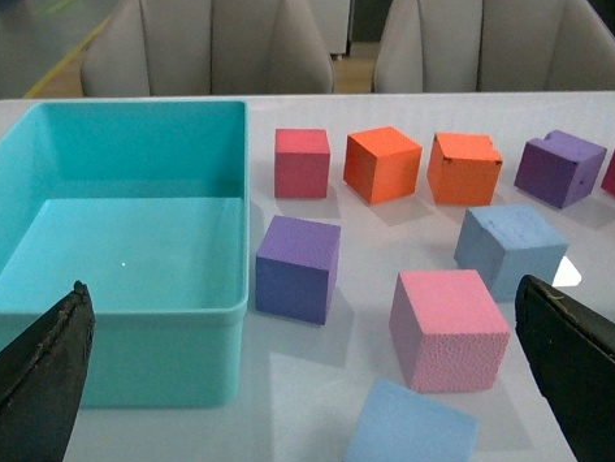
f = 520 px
1. Tell me the horizontal and vertical moves to align the end effector with the blue block seen at 408,435. Answer in a sentence.
Move the gripper 8.0 cm right and 19.1 cm down.
2. Which direction along each gripper axis, and how far, to get the fingertips on the pink foam cube seen at 449,328? Reply in plain English.
12.6 cm right, 18.8 cm down and 16.4 cm forward, relative to the hand.
3. Along the direction of approach, how far does the blue block seen at 408,435 lie ahead of the tips? Tell me briefly.
Something like 9.2 cm.
